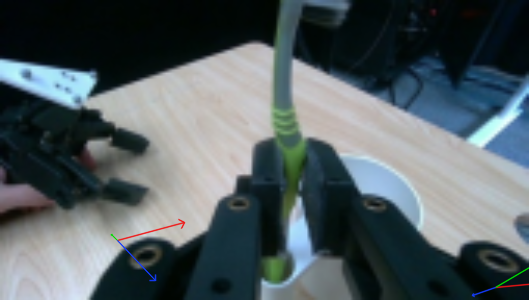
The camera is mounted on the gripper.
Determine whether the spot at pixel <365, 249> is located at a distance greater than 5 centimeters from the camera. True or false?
true

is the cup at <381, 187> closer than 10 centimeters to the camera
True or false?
false

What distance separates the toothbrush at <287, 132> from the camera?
The toothbrush at <287, 132> lies at roughly 9.6 centimeters from the camera.

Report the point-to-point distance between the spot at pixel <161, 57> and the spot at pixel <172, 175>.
The spot at pixel <161, 57> and the spot at pixel <172, 175> sit about 77.8 centimeters from each other.

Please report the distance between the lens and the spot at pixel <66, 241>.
The photo places the spot at pixel <66, 241> at a depth of 25.6 centimeters.

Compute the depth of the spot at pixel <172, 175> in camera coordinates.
The estimated depth of the spot at pixel <172, 175> from the camera is 31.5 centimeters.

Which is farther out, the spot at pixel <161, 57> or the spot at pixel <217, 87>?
When the spot at pixel <161, 57> and the spot at pixel <217, 87> are compared by camera distance, the farther is the spot at pixel <161, 57>.

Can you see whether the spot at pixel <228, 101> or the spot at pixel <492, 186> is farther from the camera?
Seen from the camera, of the spot at pixel <228, 101> and the spot at pixel <492, 186> the further one is the spot at pixel <228, 101>.

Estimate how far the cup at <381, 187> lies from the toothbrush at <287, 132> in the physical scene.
The vector from the toothbrush at <287, 132> to the cup at <381, 187> has a length of 13.2 centimeters.

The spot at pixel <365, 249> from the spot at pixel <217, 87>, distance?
The vector from the spot at pixel <365, 249> to the spot at pixel <217, 87> has a length of 42.4 centimeters.

